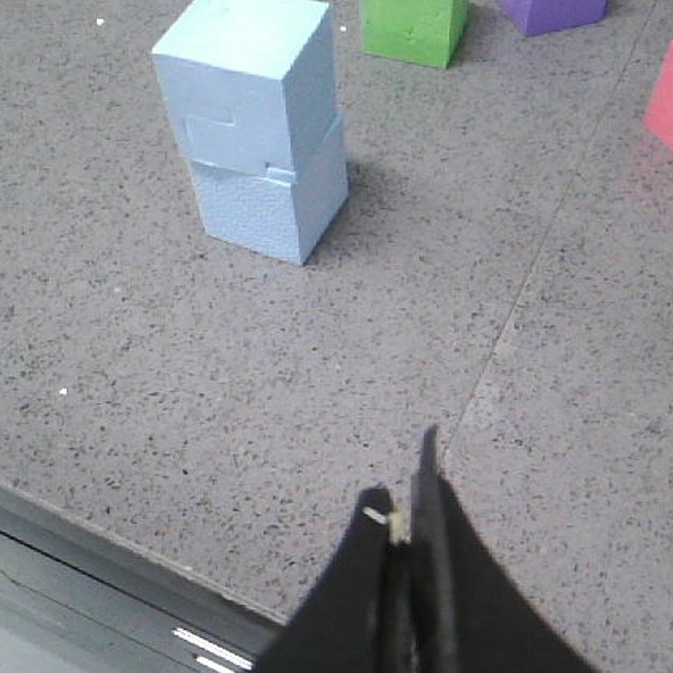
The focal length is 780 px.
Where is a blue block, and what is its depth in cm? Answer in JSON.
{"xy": [245, 64], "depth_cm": 33.3}
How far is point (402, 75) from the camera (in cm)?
52.1
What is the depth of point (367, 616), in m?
0.079
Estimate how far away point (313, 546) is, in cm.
33.0
